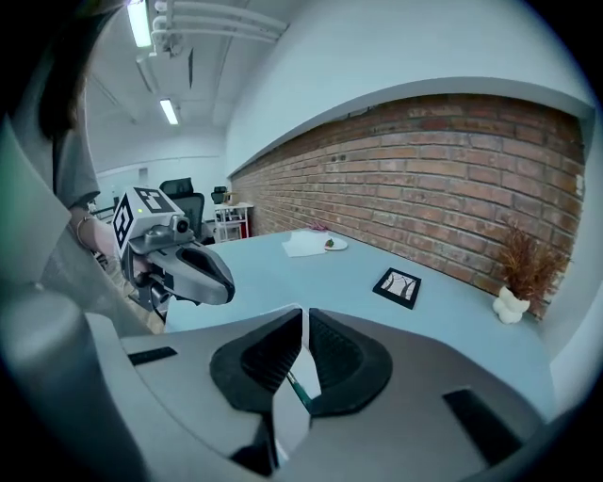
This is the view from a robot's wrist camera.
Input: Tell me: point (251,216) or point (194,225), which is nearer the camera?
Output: Point (194,225)
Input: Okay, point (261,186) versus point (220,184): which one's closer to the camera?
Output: Point (261,186)
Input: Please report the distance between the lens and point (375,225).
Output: 63.8 cm
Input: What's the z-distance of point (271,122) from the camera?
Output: 103.7 cm
